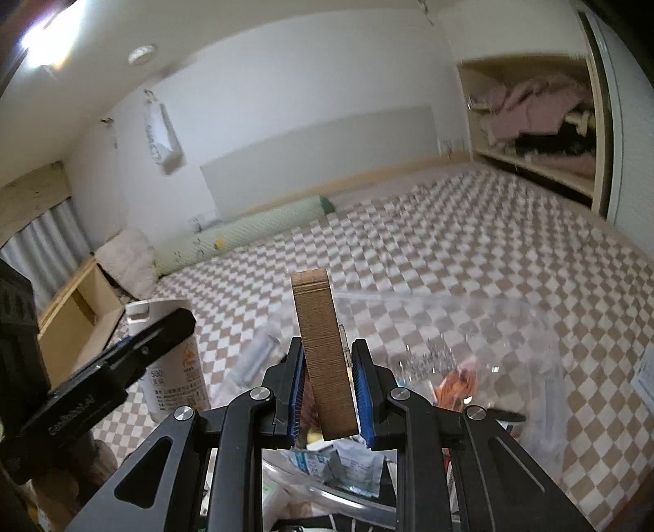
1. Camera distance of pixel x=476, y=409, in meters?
0.065 meters or so.
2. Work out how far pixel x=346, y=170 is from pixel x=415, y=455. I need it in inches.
I'd say 47.8 inches.
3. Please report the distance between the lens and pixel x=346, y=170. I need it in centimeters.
The camera is 112.0 centimeters from pixel x=346, y=170.
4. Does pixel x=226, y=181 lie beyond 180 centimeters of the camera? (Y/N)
N.
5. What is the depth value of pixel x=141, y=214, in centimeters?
That's 101.8 centimeters.
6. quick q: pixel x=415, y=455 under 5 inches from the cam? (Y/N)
Y.
